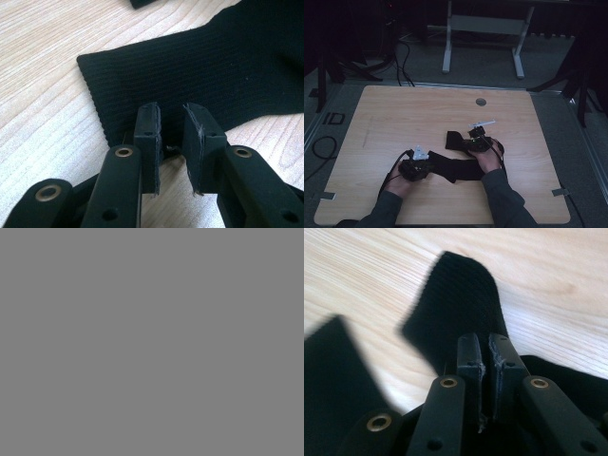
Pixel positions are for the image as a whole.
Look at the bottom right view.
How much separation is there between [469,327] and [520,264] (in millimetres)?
84

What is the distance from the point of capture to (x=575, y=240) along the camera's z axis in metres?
0.16

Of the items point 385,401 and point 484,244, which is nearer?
point 385,401

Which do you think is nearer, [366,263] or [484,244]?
[484,244]

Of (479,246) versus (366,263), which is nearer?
(479,246)

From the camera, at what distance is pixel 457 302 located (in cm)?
12.5

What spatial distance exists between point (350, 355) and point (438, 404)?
0.411 ft

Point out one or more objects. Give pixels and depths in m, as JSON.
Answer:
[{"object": "black sock", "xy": [465, 299], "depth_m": 0.122}]

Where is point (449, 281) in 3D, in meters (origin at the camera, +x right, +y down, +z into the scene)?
(-0.004, -0.037, 0.129)

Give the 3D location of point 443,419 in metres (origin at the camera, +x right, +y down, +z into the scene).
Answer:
(-0.003, 0.021, 0.056)

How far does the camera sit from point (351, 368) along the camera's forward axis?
15.7 centimetres

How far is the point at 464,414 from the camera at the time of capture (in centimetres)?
5.8

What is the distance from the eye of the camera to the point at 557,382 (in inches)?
4.27

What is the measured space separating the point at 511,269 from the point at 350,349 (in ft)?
0.47

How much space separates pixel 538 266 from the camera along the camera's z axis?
0.16m

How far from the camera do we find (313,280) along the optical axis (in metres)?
0.21

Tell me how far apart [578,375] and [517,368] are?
2.55 inches

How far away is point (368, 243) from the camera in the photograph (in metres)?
0.21
